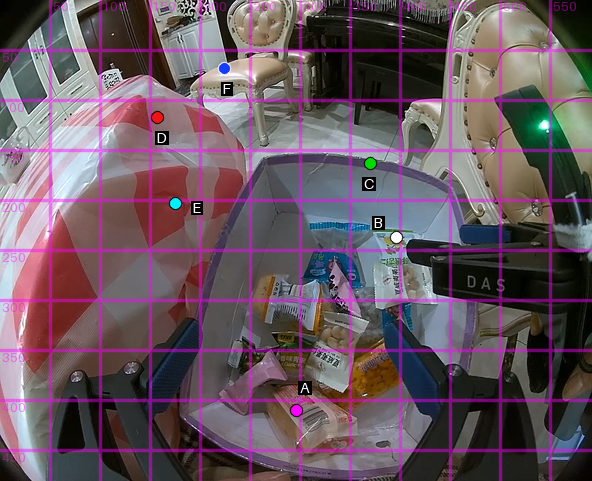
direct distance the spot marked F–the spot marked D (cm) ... 136
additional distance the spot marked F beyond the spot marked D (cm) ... 86
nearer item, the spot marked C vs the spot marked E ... spot marked E
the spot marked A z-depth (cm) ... 18
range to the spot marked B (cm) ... 28
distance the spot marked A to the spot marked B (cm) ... 24
